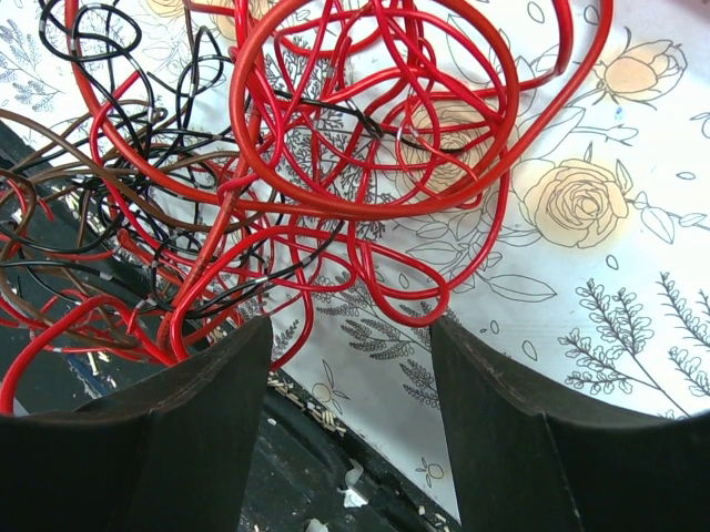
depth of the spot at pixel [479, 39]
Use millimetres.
137

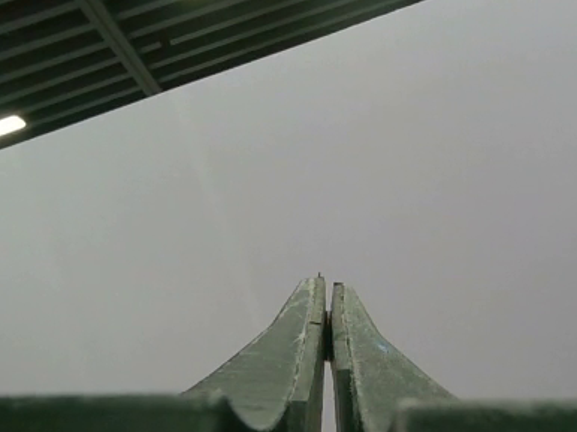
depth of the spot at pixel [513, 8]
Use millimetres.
693

